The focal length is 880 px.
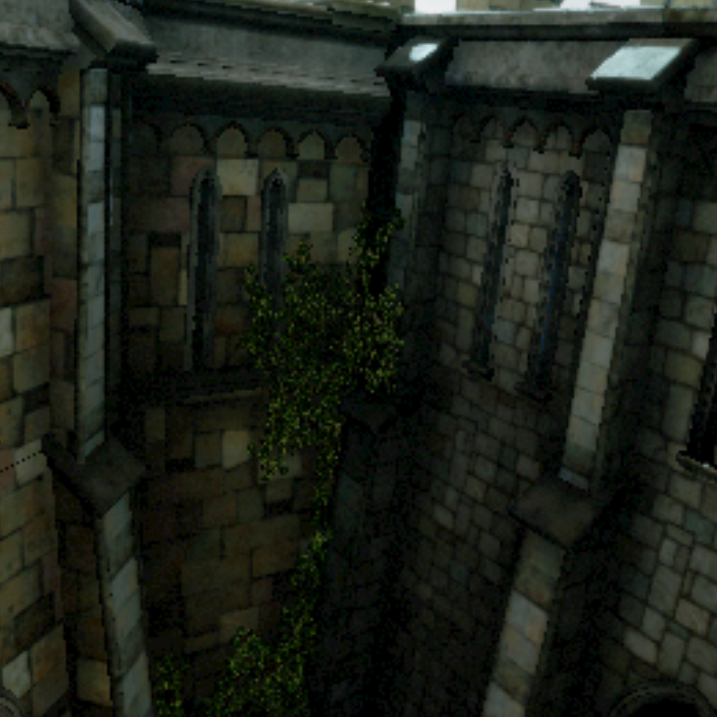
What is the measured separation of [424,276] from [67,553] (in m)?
5.51

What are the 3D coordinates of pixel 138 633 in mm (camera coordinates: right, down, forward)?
(-2481, 3087, 9885)

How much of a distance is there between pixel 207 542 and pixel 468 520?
3.46 meters

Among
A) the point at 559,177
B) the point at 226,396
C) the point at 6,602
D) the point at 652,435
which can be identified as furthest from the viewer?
the point at 226,396

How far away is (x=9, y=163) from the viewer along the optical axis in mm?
7528

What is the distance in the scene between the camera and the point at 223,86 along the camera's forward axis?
9.90 metres

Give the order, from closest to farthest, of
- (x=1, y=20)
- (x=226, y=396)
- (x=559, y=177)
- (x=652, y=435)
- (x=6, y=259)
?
1. (x=1, y=20)
2. (x=6, y=259)
3. (x=652, y=435)
4. (x=559, y=177)
5. (x=226, y=396)

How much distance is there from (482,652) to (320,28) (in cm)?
800

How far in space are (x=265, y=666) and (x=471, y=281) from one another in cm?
626

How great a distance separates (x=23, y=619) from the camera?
8.70 metres

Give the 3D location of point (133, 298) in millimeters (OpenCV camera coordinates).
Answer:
(-2669, -718, 10357)

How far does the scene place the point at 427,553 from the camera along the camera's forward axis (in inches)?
475

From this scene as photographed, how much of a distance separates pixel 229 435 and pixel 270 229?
2.75 m

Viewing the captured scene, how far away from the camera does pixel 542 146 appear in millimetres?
9912

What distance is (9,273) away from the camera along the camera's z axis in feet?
25.5

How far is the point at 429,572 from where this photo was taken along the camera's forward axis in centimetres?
1202

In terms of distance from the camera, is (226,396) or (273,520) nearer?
(226,396)

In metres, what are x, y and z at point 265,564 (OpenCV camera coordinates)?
(-1.32, 2.88, 12.30)

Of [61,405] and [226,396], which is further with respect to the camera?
[226,396]

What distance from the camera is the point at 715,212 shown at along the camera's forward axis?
8296 mm

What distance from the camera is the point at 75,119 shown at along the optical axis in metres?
7.91

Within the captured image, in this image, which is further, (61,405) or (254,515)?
(254,515)

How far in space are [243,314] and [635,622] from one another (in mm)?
5880
